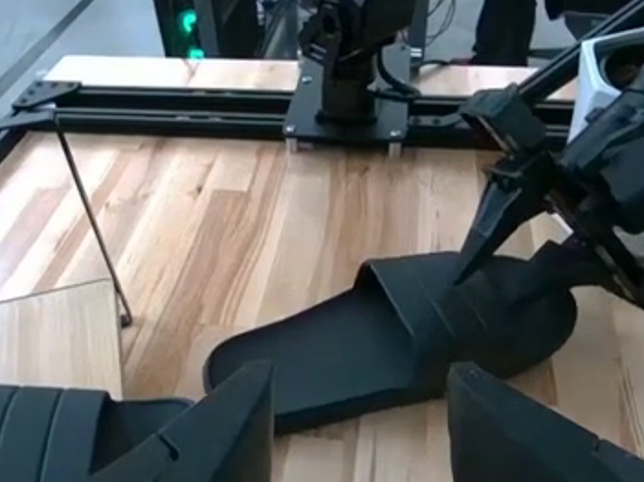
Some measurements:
[request] I need to know whether the black slide at (x=362, y=350) is less than 20cm from the hand's fingertips. Return a boolean.
[reply] false
